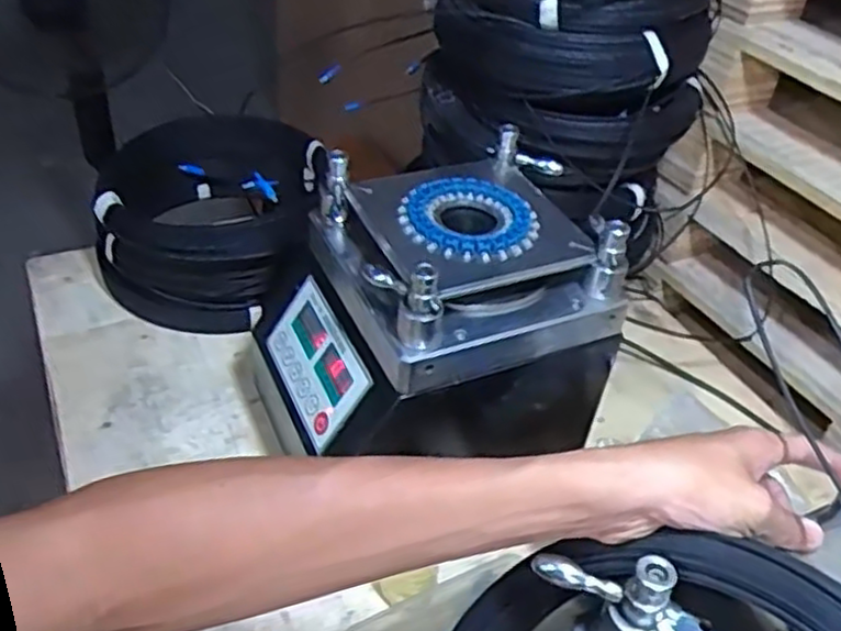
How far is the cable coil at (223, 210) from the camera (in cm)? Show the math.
Endpoints: (93, 200), (318, 200)
Actual size ≈ 28.5 cm
Apparent size = 318 - 93 = 225 px
Focal length ≈ 770 px
Distance from the camera = focal length * actual size / apparent size = 770 * 28.5 / 225 = 97.5 cm
